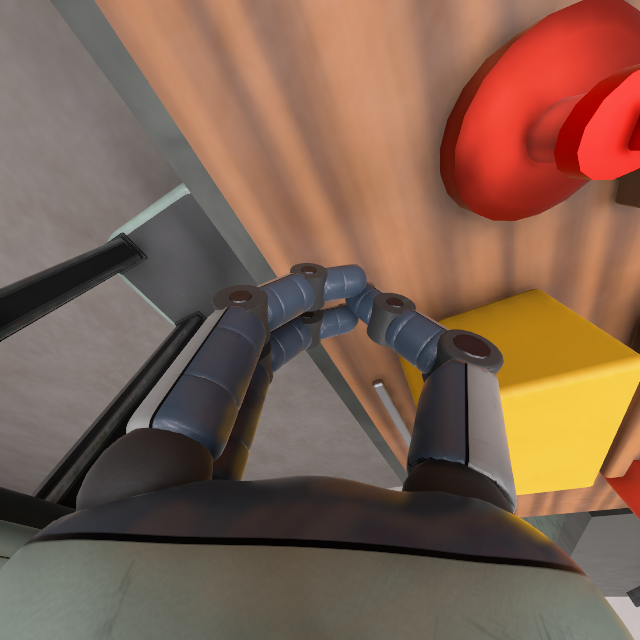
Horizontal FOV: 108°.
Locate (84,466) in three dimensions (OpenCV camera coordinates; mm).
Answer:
(-512, 319, 503)

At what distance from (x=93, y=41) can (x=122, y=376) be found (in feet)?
6.670

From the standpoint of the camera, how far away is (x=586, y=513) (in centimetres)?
56.8

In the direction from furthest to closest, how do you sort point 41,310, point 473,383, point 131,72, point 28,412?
point 28,412
point 41,310
point 131,72
point 473,383

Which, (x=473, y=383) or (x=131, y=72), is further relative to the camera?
(x=131, y=72)

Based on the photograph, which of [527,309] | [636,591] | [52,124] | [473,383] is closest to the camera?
[473,383]

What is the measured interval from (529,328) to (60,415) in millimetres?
3045

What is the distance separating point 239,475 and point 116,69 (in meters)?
0.216

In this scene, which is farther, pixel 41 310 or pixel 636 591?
pixel 636 591

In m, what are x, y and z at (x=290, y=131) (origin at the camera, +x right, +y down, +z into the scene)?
(-0.018, -0.117, 0.144)

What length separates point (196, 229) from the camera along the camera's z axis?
0.757 meters

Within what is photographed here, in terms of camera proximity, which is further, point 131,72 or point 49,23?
point 49,23

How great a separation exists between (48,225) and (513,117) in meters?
1.610

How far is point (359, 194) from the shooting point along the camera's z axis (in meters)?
0.163

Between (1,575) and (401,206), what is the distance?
0.665 feet

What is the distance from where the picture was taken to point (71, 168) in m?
0.889

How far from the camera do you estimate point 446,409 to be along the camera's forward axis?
6.0 cm

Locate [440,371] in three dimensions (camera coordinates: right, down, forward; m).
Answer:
(0.038, 0.016, 0.073)

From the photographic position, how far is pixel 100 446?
53.7 cm

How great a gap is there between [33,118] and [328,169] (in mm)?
1337

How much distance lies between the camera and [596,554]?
2.510ft

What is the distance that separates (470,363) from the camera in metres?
0.074

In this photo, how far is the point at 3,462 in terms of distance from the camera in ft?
8.392
